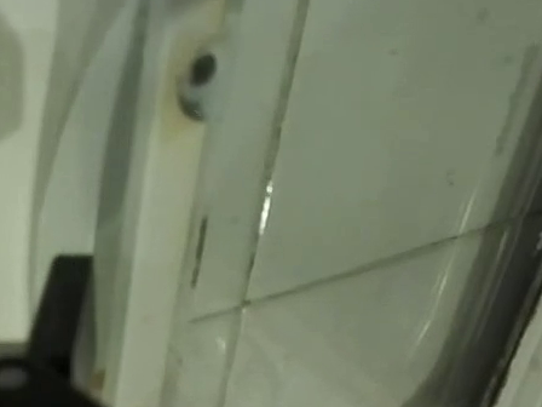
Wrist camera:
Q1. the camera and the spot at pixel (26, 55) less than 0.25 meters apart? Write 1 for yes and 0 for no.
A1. 1

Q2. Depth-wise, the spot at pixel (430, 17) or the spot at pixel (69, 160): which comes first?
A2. the spot at pixel (69, 160)

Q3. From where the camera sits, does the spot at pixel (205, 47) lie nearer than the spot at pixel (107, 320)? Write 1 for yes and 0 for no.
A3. 1

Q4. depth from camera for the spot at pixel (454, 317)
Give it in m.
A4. 0.330 meters

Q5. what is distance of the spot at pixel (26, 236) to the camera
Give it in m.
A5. 0.191 meters

